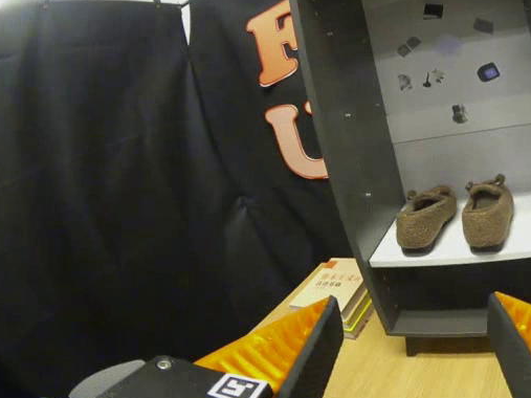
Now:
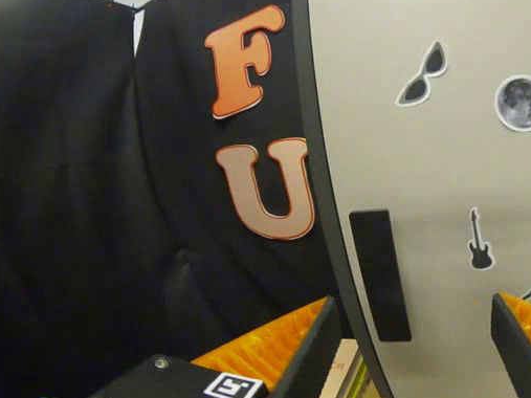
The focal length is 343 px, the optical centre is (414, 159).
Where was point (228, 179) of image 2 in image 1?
[276, 133]
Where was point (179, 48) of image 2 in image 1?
[225, 33]
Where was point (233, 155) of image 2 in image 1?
[278, 114]
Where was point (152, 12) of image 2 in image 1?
[196, 6]
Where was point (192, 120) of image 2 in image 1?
[243, 90]
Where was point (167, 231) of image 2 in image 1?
[226, 183]
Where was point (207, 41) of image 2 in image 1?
[248, 26]
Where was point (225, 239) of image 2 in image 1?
[275, 183]
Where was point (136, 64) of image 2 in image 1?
[190, 49]
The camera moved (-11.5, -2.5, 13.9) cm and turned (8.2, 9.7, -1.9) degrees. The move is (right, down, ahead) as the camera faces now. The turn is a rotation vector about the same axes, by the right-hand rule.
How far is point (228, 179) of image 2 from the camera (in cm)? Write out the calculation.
Match in image 1: (276, 133)
Lens distortion: too large to triangulate
Estimated depth ~ 75.4 cm
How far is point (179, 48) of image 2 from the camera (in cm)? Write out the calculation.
Match in image 1: (225, 33)
Lens distortion: too large to triangulate
Estimated depth ~ 74.2 cm
